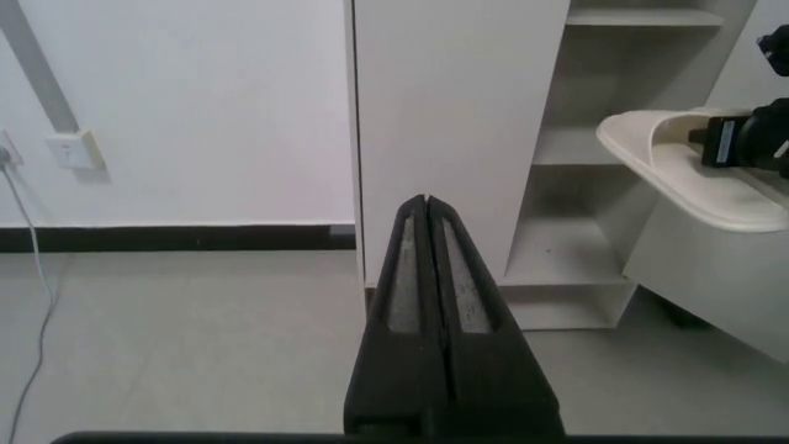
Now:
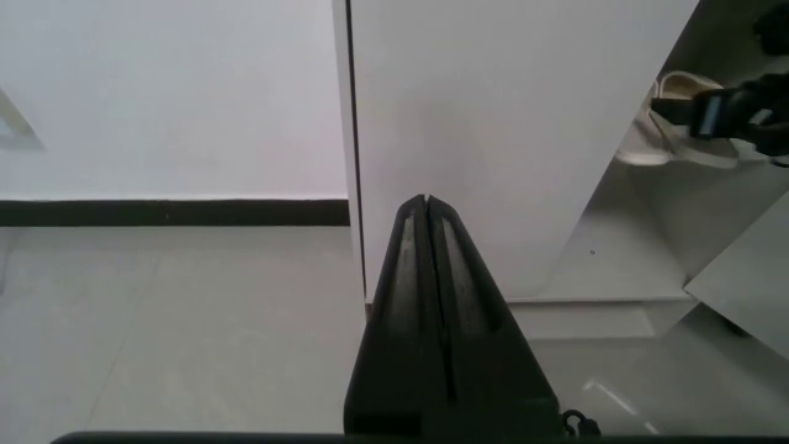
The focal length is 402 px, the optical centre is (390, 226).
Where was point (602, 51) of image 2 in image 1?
[510, 81]
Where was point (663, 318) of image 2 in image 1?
[612, 307]
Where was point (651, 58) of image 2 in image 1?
[541, 85]
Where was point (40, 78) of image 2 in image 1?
[123, 126]
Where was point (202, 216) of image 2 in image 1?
[230, 240]
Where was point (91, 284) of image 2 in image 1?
[134, 294]
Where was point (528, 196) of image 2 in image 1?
[481, 184]
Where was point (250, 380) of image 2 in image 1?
[270, 364]
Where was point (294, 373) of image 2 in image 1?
[306, 358]
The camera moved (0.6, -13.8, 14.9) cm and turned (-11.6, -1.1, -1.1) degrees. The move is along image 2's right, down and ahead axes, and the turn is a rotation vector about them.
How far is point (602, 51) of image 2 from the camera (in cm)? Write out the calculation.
Match in image 1: (510, 81)
Lens distortion: small
Corrected for the turn = (510, 81) rotated by (11.6, 1.1, 1.1) degrees = (535, -18)
Shift in y = -18 − 51 = -69 px
Pixels from centre = -18 − 226 = -244 px
Depth = (focal length × move down − pixels from centre × move ahead) ÷ shift = (402 × (-13.8) − (-244) × 14.9) ÷ (-69) = (-5547.6 − (-3635.6)) ÷ (-69) = -1912 ÷ (-69) = 27.7 cm
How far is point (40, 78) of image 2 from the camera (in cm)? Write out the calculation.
Match in image 1: (123, 126)
Lens distortion: small
Corrected for the turn = (123, 126) rotated by (11.6, 1.1, 1.1) degrees = (117, 30)
Shift in x = 117 − 40 = 77 px
Pixels from centre = 117 − 390 = -273 px
Depth = (focal length × move right − pixels from centre × move ahead) ÷ shift = (402 × 0.6 − (-273) × 14.9) ÷ 77 = (241.2 − (-4067.7)) ÷ 77 = 4308.9 ÷ 77 = 56.0 cm
